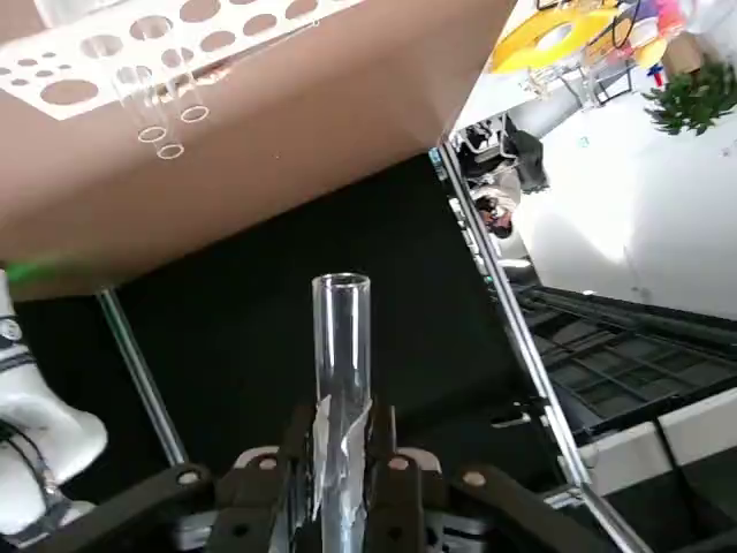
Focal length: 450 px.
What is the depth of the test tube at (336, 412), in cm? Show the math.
Physical size ≈ 1.6 cm
Edges: (318, 413), (368, 412)
Size in the image = √((368 − 318)² + (413 − 412)²) = 50 px
Distance from the camera = focal length × physical size / size in the image = 450 × 1.6 / 50 = 14.4 cm
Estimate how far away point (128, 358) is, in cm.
141.0
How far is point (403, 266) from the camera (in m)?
1.402
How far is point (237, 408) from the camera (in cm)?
143.1
